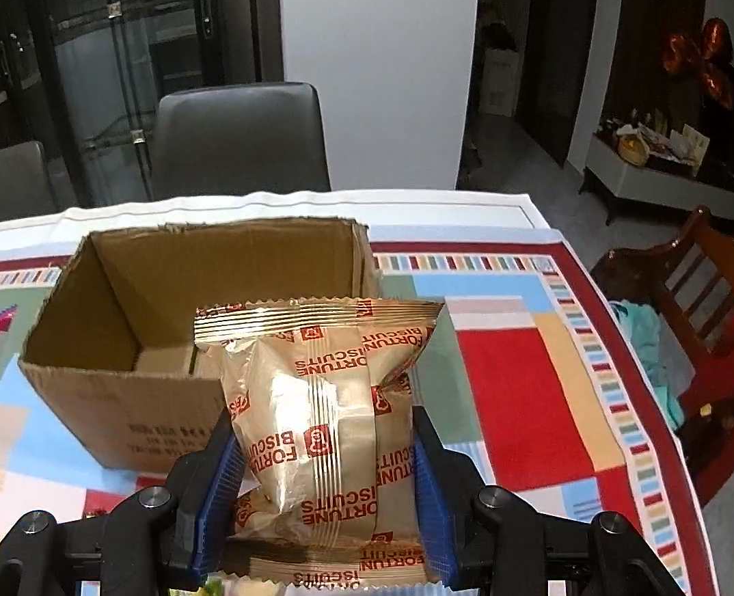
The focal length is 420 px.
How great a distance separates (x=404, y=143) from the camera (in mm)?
1348

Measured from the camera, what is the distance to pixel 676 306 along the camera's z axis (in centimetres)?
64.3

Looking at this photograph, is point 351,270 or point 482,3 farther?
point 482,3

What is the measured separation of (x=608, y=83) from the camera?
73.70 inches

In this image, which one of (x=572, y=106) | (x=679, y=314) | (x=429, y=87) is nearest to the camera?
(x=679, y=314)

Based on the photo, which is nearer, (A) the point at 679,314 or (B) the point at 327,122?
(A) the point at 679,314

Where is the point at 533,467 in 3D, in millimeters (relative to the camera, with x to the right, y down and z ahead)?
(148, 145, 326)

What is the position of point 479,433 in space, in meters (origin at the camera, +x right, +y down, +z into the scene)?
(0.101, 0.119, 0.351)

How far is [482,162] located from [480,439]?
244.7 cm

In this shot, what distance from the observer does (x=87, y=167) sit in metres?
1.392

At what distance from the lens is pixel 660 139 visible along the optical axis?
5.894 feet

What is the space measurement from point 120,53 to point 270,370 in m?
1.565

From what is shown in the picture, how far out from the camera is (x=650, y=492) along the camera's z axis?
299mm

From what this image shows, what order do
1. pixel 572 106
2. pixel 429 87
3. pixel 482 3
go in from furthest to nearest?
pixel 482 3
pixel 572 106
pixel 429 87

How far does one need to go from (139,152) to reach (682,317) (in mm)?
1745

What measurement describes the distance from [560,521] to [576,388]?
366 mm

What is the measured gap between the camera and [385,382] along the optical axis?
99 millimetres

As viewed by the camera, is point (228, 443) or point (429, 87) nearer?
point (228, 443)

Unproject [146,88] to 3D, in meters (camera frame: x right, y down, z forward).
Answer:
(-0.765, -0.757, 1.216)

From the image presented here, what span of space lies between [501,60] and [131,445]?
11.693 ft

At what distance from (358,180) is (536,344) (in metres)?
1.123

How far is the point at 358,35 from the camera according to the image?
108.7 cm

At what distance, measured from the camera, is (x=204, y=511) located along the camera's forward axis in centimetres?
6.7
